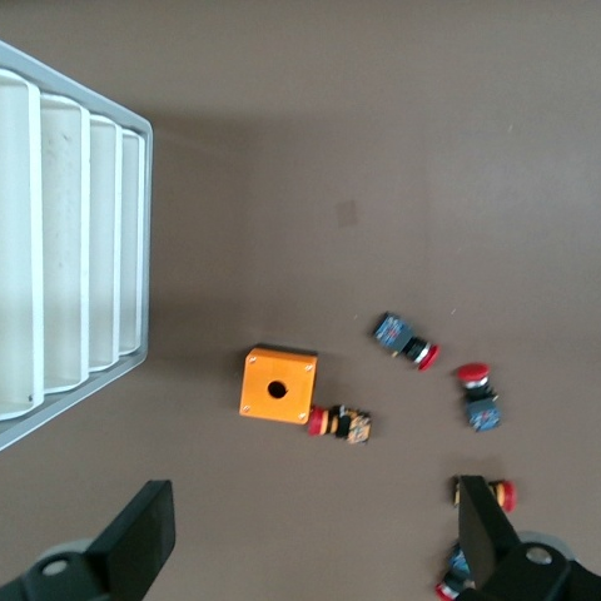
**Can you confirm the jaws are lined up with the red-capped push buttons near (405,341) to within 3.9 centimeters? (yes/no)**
No

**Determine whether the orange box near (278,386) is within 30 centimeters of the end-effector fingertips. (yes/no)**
No

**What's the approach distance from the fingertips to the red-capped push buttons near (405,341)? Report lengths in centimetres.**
41.5 centimeters

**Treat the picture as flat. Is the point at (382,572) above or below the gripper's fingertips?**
Below

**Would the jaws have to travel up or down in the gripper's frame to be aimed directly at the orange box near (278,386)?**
Down

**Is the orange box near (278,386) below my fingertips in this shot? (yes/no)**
No

